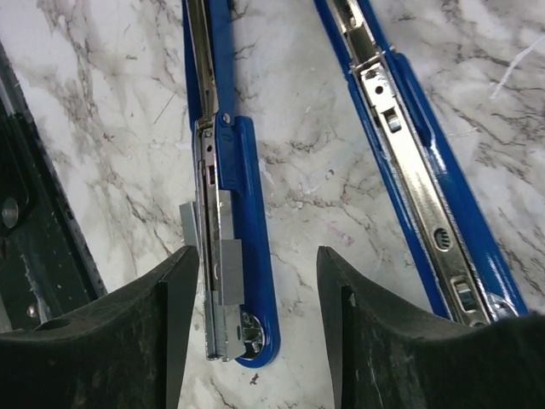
> How far should the hand move laterally to line up with the blue stapler located at (473, 296), in cm?
It comes to 8.5 cm right.
